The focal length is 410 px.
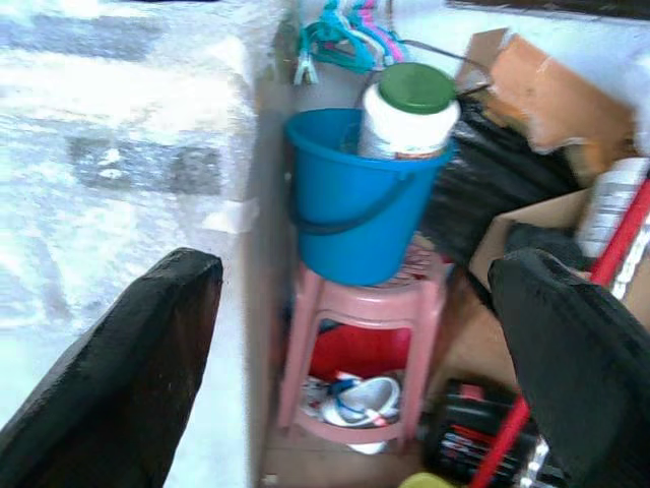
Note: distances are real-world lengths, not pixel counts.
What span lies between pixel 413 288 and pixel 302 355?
254mm

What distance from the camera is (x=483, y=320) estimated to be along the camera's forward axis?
2.867 feet

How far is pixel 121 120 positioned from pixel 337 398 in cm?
69.5

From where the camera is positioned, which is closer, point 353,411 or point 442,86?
point 442,86

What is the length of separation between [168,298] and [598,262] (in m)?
0.579

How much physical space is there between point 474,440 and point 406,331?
25.7 centimetres

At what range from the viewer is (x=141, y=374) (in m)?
0.060

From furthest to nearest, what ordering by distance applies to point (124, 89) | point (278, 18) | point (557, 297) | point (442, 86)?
1. point (442, 86)
2. point (278, 18)
3. point (124, 89)
4. point (557, 297)

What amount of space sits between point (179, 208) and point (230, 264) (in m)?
0.080

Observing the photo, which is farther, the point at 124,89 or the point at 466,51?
the point at 466,51

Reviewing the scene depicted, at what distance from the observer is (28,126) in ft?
1.243

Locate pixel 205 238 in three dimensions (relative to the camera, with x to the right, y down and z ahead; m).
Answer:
(-0.125, 0.001, 0.427)

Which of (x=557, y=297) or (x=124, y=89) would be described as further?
(x=124, y=89)

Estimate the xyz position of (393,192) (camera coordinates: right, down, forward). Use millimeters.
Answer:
(101, -67, 627)

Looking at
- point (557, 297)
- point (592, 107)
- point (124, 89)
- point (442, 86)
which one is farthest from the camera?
point (592, 107)

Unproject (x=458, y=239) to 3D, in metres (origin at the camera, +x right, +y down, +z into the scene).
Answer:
(0.280, 0.005, 0.876)

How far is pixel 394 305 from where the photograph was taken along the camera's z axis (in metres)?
0.788

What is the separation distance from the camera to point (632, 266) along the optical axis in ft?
1.836

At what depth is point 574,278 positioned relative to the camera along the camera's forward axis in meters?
0.080

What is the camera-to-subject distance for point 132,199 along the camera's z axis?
40.4 centimetres

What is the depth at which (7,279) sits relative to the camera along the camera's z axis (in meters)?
0.426

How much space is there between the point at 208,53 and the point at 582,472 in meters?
0.417

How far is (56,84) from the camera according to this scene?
0.366 metres
